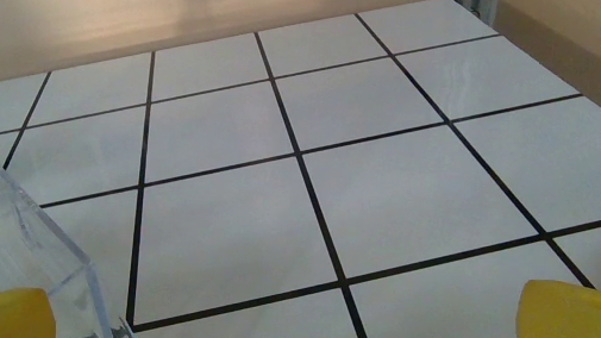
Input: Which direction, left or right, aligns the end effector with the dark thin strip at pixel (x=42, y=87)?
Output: Pretty sure it's left.
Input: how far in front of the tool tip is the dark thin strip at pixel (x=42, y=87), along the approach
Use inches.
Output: Approx. 12.9 inches.
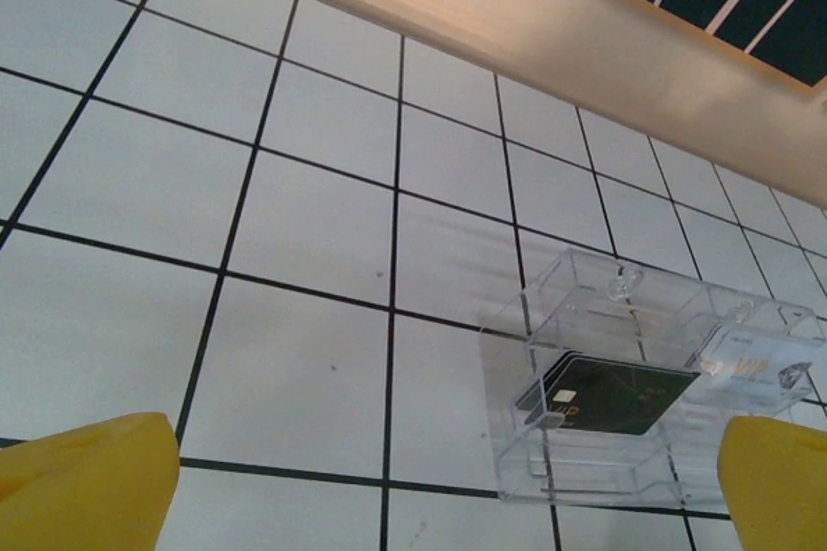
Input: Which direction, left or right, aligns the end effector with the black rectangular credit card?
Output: Pretty sure it's right.
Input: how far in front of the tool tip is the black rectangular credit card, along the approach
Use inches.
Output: Approx. 6.3 inches.
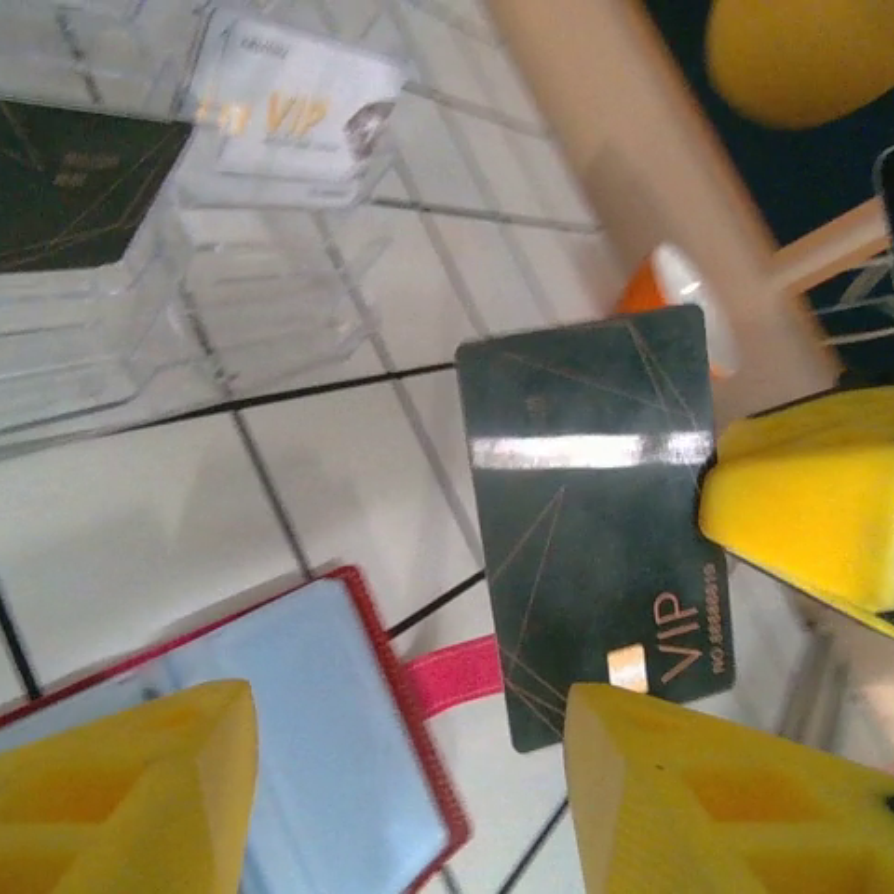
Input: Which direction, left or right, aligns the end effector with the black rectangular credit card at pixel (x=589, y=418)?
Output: Pretty sure it's right.
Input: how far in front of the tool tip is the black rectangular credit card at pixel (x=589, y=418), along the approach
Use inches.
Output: Approx. 2.6 inches.
